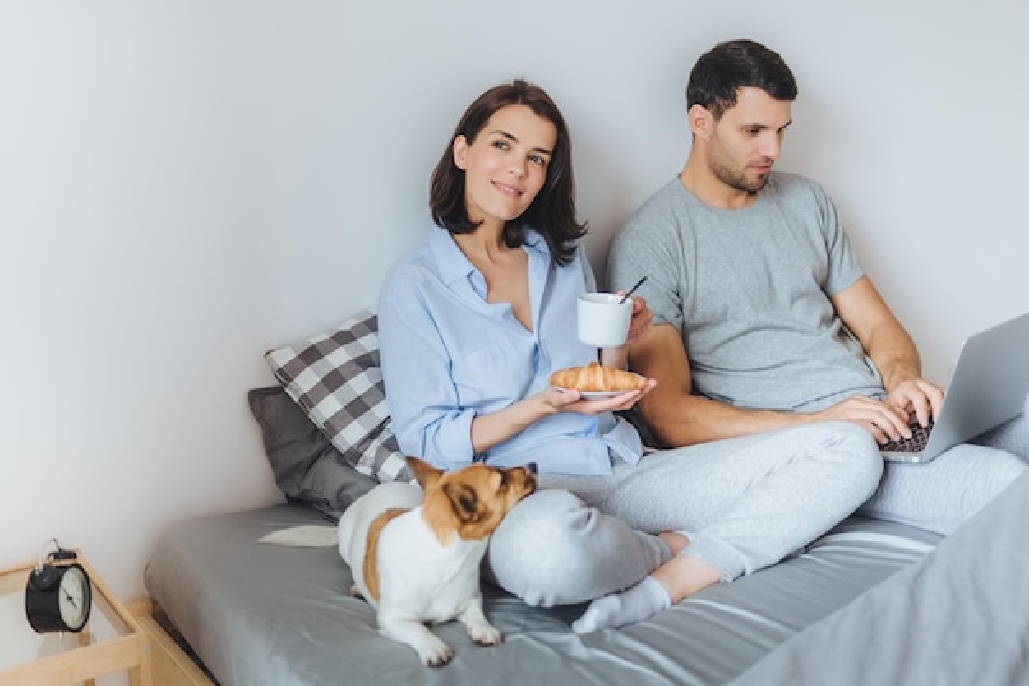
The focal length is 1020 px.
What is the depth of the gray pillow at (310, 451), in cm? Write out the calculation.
Edges: (248, 392), (355, 500)
Physical size ≈ 27.1 cm
Size in pixels = sqrt((355 - 248)^2 + (500 - 392)^2) = 152 px
Distance = focal length * physical size / size in pixels = 1020 * 27.1 / 152 = 181.9 cm
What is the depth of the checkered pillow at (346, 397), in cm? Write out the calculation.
Edges: (357, 314), (392, 481)
Physical size ≈ 30.0 cm
Size in pixels = sqrt((392 - 357)^2 + (481 - 314)^2) = 171 px
Distance = focal length * physical size / size in pixels = 1020 * 30.0 / 171 = 178.9 cm
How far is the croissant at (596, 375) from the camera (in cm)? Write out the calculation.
Edges: (548, 379), (645, 379)
Physical size ≈ 14.5 cm
Size in pixels = 645 - 548 = 97 px
Distance = focal length * physical size / size in pixels = 1020 * 14.5 / 97 = 152.5 cm
